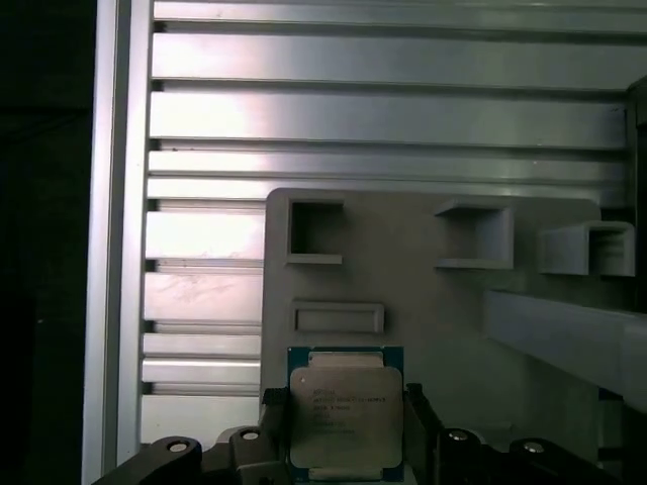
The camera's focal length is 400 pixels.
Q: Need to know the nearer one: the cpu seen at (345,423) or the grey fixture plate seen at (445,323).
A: The cpu.
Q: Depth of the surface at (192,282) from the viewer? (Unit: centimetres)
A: Approx. 26.2 cm.
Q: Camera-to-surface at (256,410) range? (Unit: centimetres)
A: Approx. 25.8 cm.
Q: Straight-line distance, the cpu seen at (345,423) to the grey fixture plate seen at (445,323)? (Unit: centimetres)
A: Approx. 12.8 cm.
